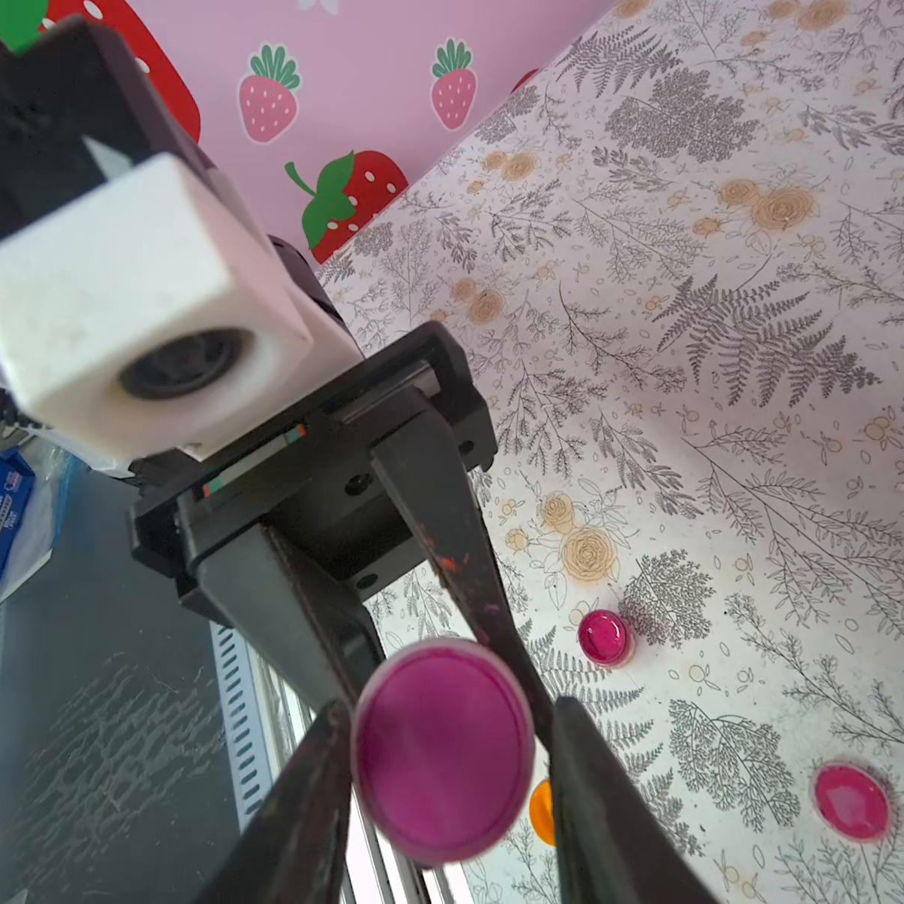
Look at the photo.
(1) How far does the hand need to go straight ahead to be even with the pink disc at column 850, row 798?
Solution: The pink disc at column 850, row 798: 10 centimeters.
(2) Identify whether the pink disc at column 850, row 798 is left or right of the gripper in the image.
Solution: Right, as far as I can tell.
